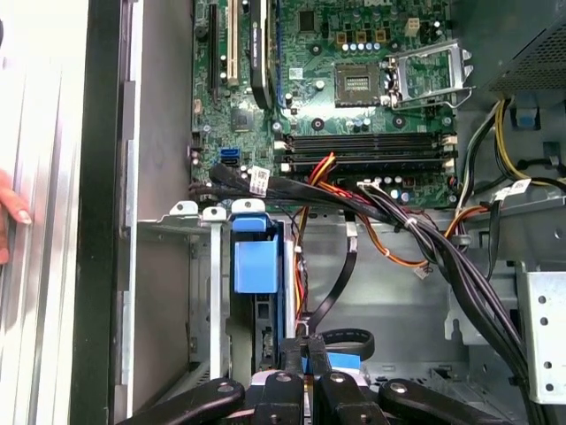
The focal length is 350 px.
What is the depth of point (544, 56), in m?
0.238
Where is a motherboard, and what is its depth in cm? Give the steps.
Pixel: (294, 81)
Opposite edges: (193, 104), (441, 104)
Size in pixels = 441 - 193 = 248 px
Real size: about 22.8 cm
Depth = focal length * real size / size in pixels = 350 * 22.8 / 248 = 32.2 cm
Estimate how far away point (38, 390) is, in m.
0.339
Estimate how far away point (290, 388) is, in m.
0.106
